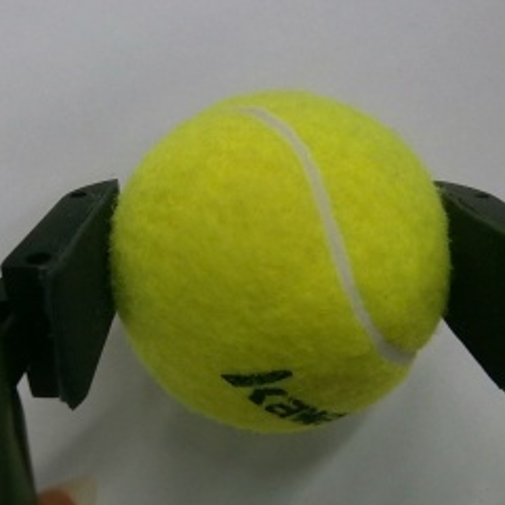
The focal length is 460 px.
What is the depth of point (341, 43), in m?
0.174
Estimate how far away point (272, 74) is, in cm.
16.2
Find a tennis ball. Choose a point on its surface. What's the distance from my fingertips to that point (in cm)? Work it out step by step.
Where the fingertips would meet: at (264, 232), depth ~ 10.8 cm
Tennis ball: at (278, 240), depth ~ 5.8 cm
Ahead = object depth - fingertip depth = 5.8 - 10.8 = -5.0 cm
Right of the fingertips ~ 0.0 cm
Down from the fingertips ~ 0.3 cm
Straight-line distance = sqrt(ahead**2 + right**2 + down**2) = sqrt((-5.0)**2 + 0.0**2 + 0.3**2) = 5.0 cm
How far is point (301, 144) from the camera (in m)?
0.063
